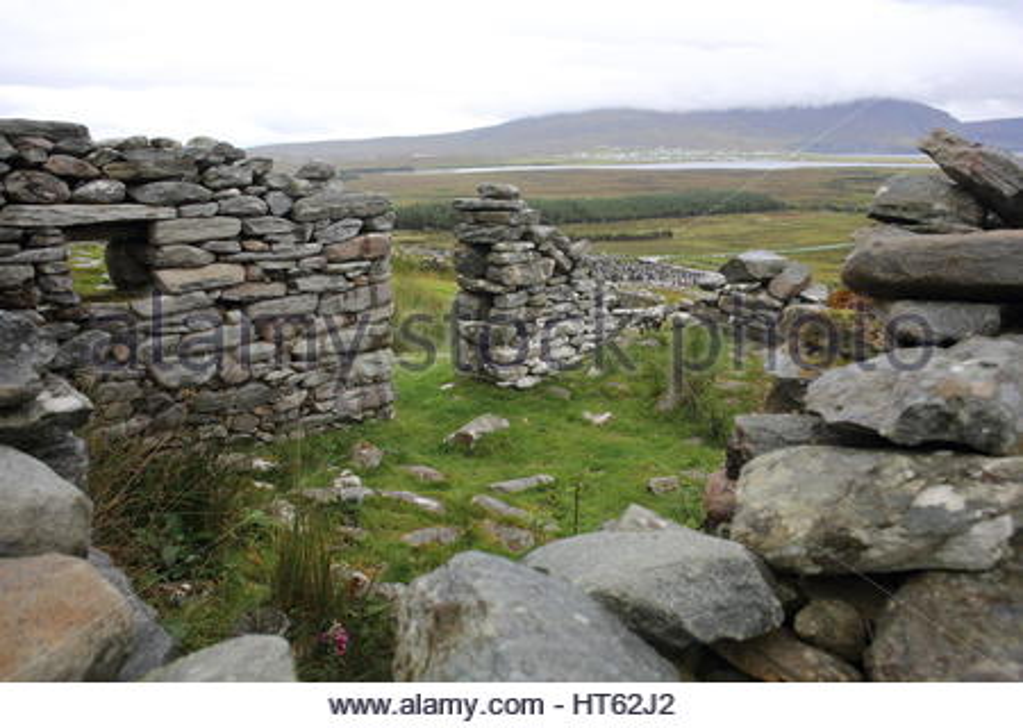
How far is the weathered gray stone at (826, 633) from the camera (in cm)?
328.9
